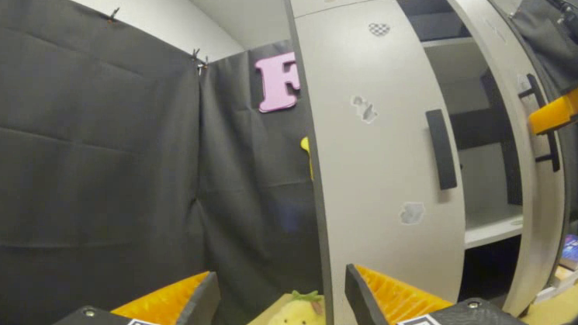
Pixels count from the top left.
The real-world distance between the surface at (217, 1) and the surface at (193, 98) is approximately 158 centimetres.
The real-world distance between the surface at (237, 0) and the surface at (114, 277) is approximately 265 centimetres.
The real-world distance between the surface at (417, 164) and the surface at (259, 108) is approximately 88 centimetres.
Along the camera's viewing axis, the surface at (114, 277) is 62 centimetres out.
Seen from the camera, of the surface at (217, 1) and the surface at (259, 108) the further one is the surface at (217, 1).
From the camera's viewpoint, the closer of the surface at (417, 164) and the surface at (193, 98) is the surface at (417, 164).
